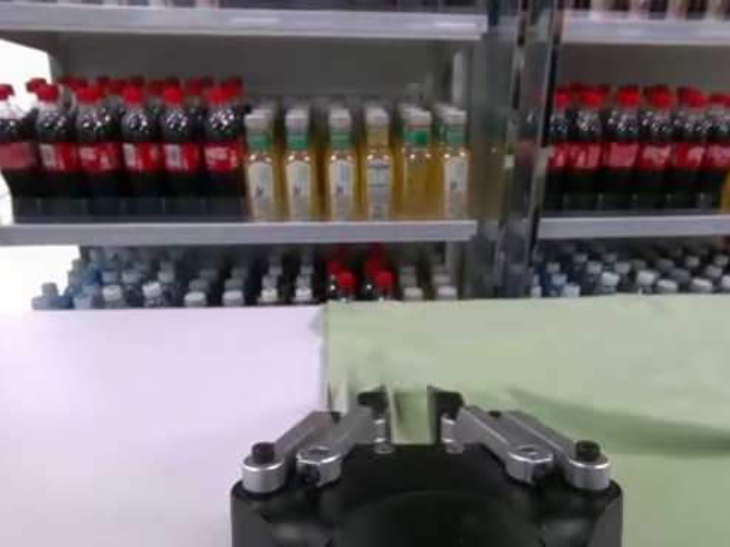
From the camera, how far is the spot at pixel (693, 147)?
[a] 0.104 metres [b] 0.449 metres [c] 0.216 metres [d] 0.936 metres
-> d
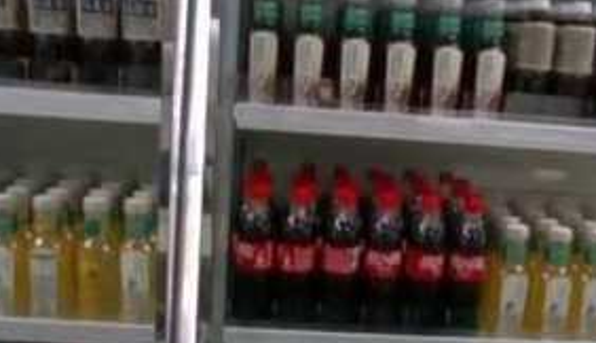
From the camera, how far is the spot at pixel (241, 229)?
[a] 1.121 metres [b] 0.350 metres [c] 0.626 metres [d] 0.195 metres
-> a
